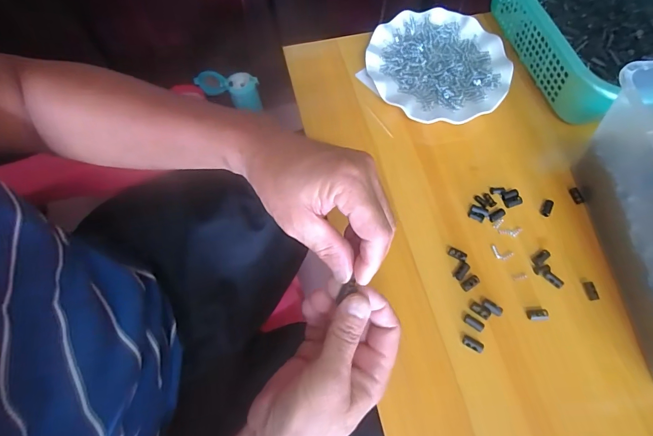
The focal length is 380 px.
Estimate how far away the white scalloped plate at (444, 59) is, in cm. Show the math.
Edge pixels: (356, 74), (513, 73)
True size ~ 20.5 cm
Size in the image = sqrt((513 - 356)**2 + (74 - 73)**2) = 157 px
Distance = focal length * true size / size in the image = 380 * 20.5 / 157 = 49.6 cm
